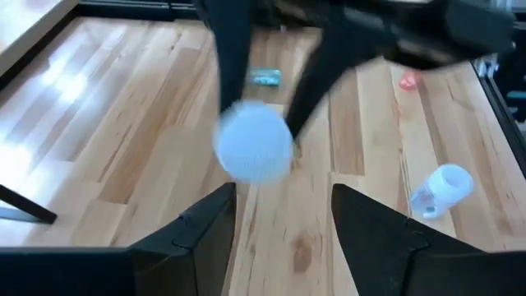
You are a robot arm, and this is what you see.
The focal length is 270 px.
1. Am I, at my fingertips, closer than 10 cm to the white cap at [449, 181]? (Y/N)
N
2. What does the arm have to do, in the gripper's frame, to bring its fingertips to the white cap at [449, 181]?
16.3 cm right, 5.6 cm down and 12.7 cm forward
